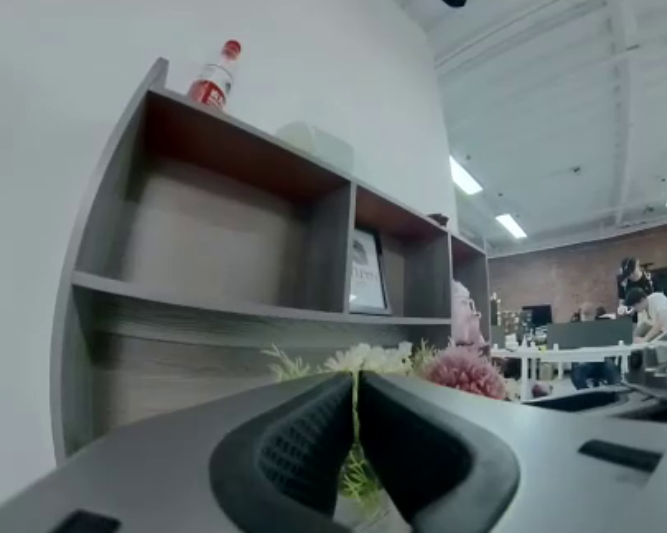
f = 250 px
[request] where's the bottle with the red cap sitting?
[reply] it's on top of the grey shelf unit, near the left end.
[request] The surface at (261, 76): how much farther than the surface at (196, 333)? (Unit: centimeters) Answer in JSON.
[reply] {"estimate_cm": 9.6}
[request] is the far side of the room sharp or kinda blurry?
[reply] kinda blurry
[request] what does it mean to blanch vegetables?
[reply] boil them briefly, then cool them in ice water
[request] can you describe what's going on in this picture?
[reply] a gripper with dark fingers is in front of a grey wooden shelf unit, with some flowers just beyond the fingers. the shelf holds a few things, including a framed print. off to the right there's an office-like room with white tables, a brick wall and a few people.
